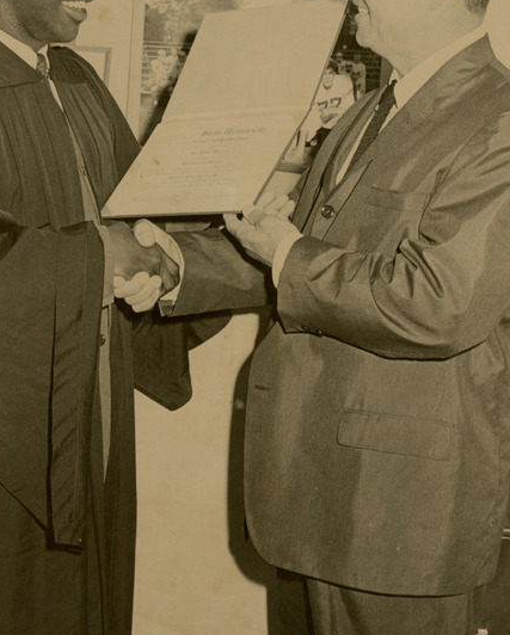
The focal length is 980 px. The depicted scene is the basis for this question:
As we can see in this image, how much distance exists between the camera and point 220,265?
8.03 feet

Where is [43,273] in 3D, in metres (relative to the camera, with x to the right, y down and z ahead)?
(-0.48, -0.10, 2.24)

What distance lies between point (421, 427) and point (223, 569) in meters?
0.85

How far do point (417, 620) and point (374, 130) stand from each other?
42.6 inches

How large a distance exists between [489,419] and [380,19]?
0.92 meters

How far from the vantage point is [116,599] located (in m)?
2.55

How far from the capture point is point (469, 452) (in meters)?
2.14

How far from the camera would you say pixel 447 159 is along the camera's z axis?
208 cm

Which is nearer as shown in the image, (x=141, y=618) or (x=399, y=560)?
(x=399, y=560)

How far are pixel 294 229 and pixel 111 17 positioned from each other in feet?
2.65

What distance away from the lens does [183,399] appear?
8.77 ft

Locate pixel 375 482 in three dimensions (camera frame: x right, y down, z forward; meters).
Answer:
(0.26, 0.35, 2.14)

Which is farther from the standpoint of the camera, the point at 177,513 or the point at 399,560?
the point at 177,513

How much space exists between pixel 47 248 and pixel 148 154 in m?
0.33

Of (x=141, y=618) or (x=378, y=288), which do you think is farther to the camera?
(x=141, y=618)

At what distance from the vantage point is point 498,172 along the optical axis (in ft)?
6.63

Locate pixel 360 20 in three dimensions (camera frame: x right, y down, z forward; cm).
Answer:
(24, -68, 223)

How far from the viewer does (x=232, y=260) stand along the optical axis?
2.45 meters

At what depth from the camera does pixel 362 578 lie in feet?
7.04

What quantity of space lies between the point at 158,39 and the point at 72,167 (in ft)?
1.46

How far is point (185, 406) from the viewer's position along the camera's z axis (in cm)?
270
